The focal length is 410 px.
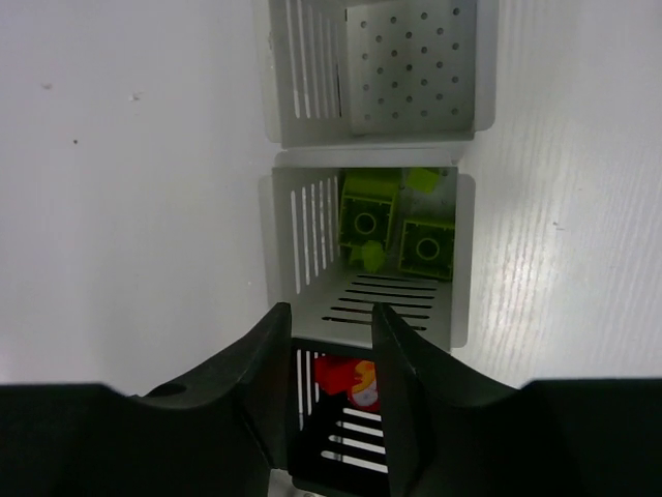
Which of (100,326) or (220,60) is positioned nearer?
(220,60)

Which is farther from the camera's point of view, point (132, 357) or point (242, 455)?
point (132, 357)

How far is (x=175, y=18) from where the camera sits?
0.266 metres

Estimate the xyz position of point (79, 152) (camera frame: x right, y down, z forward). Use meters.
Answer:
(-0.205, -0.080, 0.319)

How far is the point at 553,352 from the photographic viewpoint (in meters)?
0.253

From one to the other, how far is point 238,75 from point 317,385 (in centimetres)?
20.2

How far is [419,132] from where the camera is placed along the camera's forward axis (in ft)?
0.791

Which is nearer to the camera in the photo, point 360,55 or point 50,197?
point 360,55

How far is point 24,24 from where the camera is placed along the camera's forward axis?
30.3cm

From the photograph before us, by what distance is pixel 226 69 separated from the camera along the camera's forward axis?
265 mm

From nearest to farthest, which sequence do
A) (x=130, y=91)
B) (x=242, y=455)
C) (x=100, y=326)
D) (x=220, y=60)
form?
(x=242, y=455) < (x=220, y=60) < (x=130, y=91) < (x=100, y=326)

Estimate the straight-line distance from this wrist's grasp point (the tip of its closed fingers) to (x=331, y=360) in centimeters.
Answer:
9.0

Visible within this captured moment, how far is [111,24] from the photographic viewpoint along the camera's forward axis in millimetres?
281

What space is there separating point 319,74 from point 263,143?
8.5 centimetres

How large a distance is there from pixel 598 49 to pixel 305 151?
16.7 centimetres

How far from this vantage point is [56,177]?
1.091 feet

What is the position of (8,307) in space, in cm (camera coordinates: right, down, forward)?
(-32.4, 5.3, 39.6)

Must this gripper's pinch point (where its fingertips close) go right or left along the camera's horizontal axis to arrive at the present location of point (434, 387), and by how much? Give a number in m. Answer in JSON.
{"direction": "right", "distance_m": 0.020}

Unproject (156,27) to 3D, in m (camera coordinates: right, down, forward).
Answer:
(-0.123, -0.152, 0.271)

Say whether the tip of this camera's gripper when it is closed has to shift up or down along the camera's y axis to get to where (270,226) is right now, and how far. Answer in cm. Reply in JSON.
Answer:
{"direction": "up", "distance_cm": 3.3}

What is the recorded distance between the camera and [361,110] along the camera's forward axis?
0.248 metres

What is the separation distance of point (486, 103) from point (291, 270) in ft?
0.351

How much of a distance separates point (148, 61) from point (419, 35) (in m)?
0.185

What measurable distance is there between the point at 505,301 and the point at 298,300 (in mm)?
136

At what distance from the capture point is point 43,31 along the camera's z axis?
0.299 m

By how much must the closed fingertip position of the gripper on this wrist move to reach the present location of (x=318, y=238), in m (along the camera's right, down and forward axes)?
(-0.008, -0.030, 0.072)

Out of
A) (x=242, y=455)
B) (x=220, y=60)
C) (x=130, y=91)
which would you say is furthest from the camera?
(x=130, y=91)
